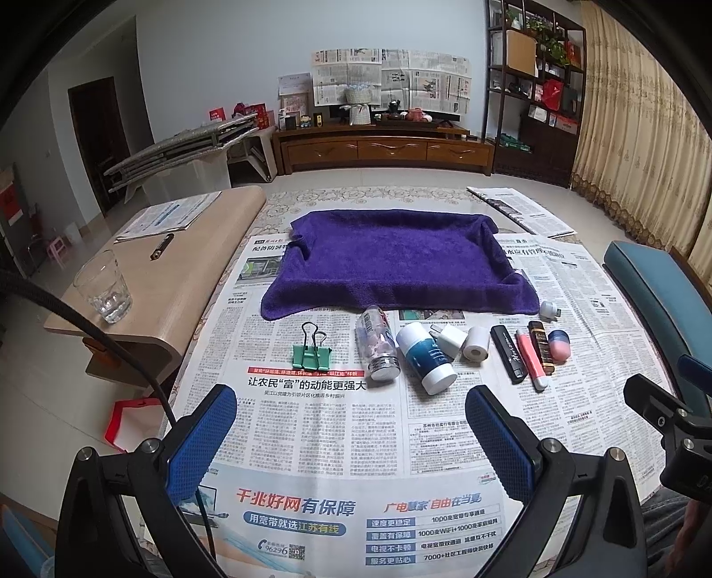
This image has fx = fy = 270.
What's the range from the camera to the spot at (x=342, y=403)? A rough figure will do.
Estimated at 27 cm.
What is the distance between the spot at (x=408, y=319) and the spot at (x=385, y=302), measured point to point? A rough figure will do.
Straight line: 4 cm.
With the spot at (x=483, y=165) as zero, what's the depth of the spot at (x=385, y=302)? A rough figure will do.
That's about -157 cm.
